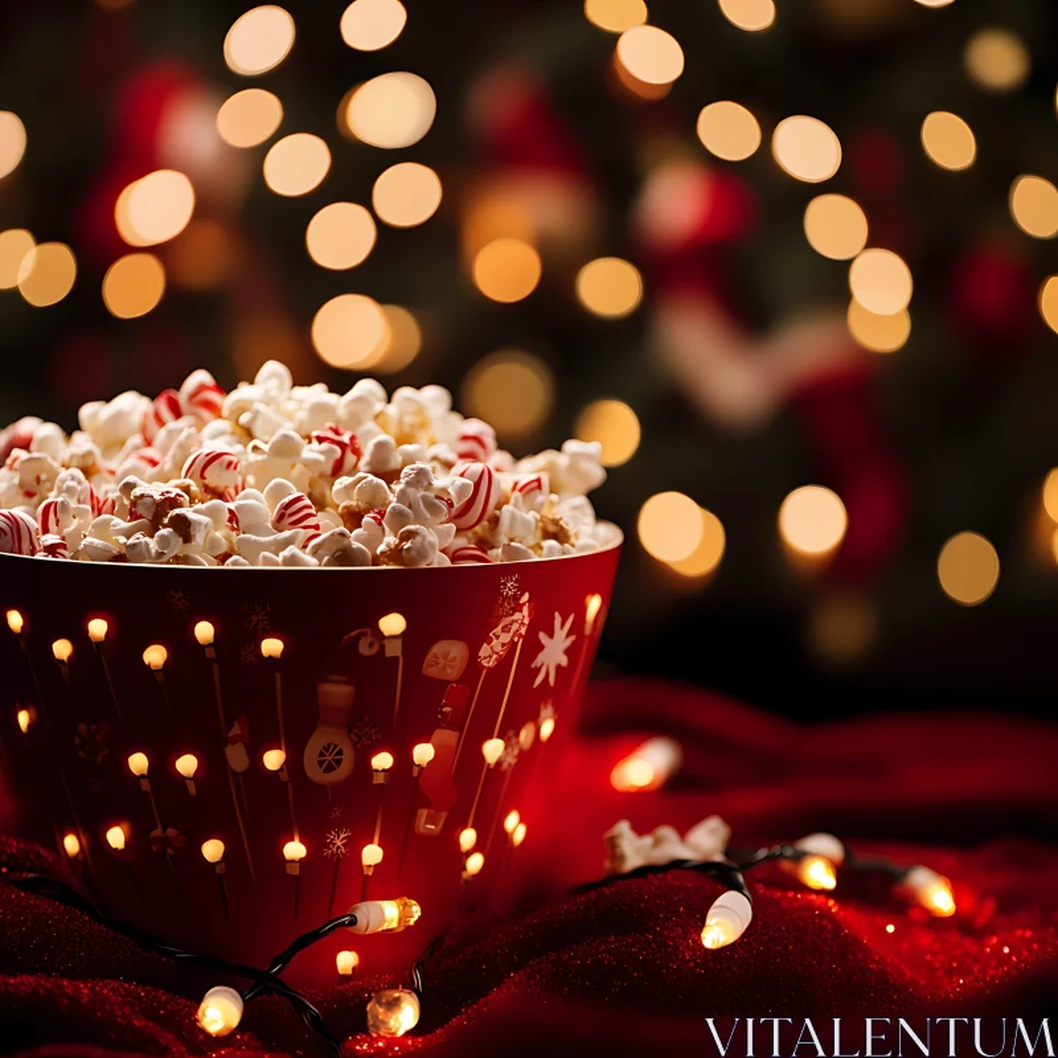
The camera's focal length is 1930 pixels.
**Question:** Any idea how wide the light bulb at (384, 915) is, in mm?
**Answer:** 9 mm.

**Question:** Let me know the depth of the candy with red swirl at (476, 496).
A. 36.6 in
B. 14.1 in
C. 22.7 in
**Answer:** C.

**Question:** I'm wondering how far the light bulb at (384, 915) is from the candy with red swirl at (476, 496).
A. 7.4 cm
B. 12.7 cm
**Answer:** B.

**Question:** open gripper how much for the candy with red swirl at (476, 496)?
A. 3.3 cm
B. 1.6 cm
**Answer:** B.

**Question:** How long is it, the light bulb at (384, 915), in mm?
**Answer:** 22 mm.

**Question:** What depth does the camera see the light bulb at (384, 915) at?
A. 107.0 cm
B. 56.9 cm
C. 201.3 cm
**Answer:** B.

